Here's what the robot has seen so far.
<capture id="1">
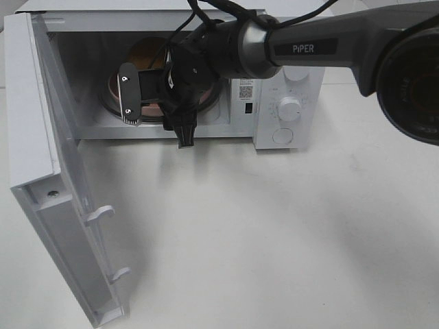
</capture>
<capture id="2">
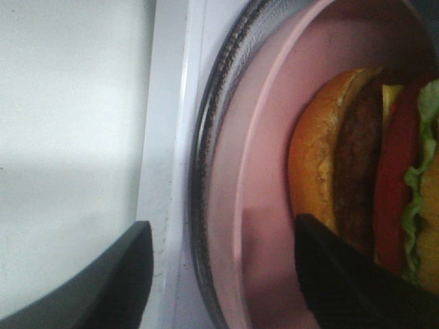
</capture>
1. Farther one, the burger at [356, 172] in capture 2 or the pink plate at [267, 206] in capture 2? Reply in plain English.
The pink plate is deeper.
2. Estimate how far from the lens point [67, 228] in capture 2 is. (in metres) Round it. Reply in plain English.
It's roughly 0.16 m from the lens.
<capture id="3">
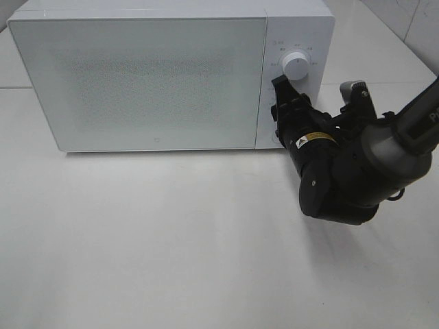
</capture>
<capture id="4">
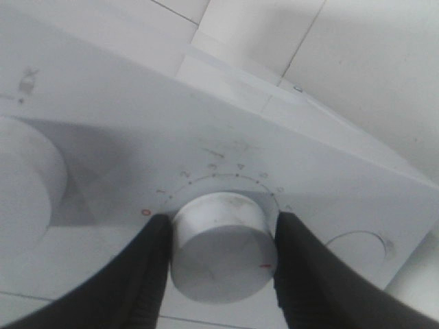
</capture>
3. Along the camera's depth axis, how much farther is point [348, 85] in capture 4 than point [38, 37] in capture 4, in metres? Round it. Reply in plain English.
Something like 0.18 m.
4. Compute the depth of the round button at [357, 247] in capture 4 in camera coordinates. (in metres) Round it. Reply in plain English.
The round button at [357, 247] in capture 4 sits about 0.14 m away.
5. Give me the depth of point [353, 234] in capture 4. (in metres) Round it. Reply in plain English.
About 0.14 m.
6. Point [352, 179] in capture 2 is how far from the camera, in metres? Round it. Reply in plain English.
The camera is 0.14 m from point [352, 179] in capture 2.
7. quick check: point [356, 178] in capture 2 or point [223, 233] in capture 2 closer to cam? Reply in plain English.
It's point [223, 233] in capture 2.
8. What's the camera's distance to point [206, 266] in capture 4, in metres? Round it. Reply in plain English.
0.10 m from the camera.
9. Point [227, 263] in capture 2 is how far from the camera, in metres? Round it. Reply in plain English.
Looks like 0.12 m.
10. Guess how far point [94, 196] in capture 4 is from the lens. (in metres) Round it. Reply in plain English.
Roughly 0.11 m from the viewpoint.
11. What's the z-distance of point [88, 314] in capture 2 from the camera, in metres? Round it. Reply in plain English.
About 0.06 m.
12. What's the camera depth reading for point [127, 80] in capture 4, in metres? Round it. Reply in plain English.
That's 0.10 m.
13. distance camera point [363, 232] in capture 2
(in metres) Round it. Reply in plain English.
0.15 m.
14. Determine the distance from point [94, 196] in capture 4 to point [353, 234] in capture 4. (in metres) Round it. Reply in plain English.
I'd say 0.10 m.
